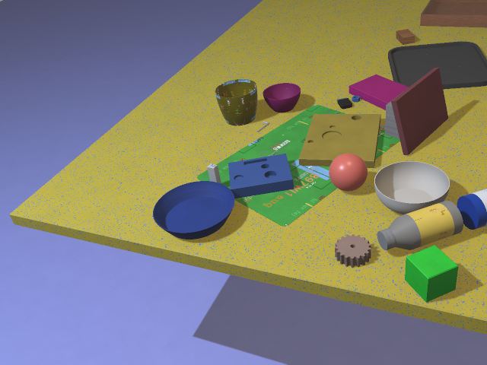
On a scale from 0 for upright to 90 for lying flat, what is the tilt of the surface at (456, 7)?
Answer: 90 degrees
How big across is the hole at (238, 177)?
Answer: 1.8 cm
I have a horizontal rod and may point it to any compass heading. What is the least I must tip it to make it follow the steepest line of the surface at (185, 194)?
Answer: 59 degrees
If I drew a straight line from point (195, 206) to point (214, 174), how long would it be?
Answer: 6.9 cm
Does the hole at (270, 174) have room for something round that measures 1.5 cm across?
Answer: yes
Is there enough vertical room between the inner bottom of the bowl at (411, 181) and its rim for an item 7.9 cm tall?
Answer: no
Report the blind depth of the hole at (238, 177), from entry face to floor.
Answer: 0.4 cm
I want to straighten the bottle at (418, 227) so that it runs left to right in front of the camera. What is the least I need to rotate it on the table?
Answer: 18 degrees
